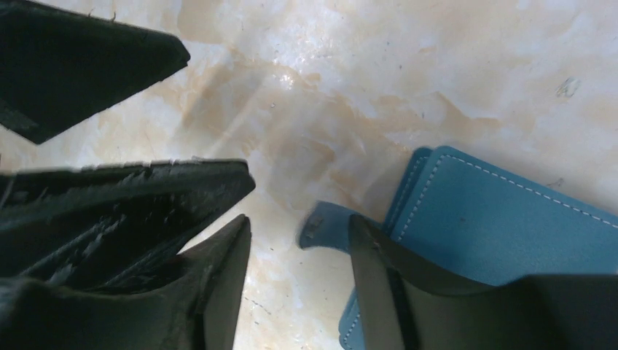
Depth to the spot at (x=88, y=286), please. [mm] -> Roughly 82 mm from the viewpoint.
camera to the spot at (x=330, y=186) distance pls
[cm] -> 15.7 cm or so.
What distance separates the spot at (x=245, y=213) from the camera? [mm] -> About 179 mm from the camera.
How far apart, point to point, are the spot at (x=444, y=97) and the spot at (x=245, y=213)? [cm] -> Somewhere around 11.8 cm.
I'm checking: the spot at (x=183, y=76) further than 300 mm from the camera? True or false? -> False.
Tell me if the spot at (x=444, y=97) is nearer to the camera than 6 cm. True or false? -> False.
